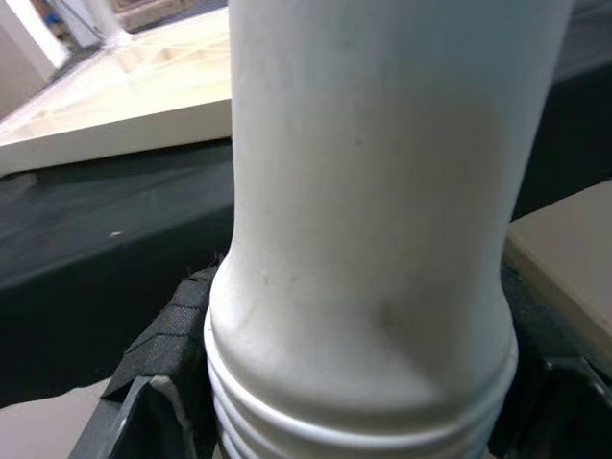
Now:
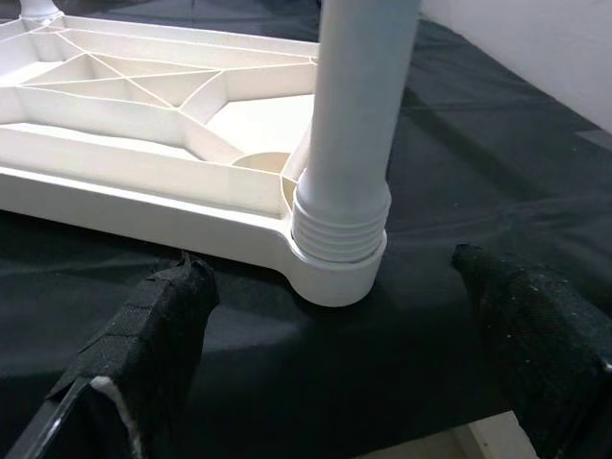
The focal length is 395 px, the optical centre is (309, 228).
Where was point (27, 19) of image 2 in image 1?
[108, 47]
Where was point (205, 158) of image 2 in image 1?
hidden
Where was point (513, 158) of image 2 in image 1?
out of view
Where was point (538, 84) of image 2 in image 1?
out of view
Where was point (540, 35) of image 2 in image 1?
out of view
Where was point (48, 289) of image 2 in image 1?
[206, 172]
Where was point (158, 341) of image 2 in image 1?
on the gripper
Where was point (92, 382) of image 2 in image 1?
on the gripper
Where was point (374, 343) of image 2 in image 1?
hidden
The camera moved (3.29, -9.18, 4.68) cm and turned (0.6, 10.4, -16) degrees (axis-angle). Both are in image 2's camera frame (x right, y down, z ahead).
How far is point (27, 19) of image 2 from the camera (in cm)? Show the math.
Match in image 1: (108, 47)
Lens distortion: small
Corrected for the turn = (108, 47) rotated by (-0.6, -10.4, 16) degrees = (77, -30)
Parallax in x = 77 - 27 = 50 px
Pixels from centre = 77 - 309 = -232 px
Depth = (focal length × move right - pixels from centre × move ahead) / parallax = (395 × 3.29 - (-232) × 4.68) / 50 = (1299.55 - (-1085.76)) / 50 = 2385.31 / 50 = 47.7 cm
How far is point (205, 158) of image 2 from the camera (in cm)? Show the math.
Match in image 1: hidden, so can't triangulate
Estimated depth ≈ 29.9 cm
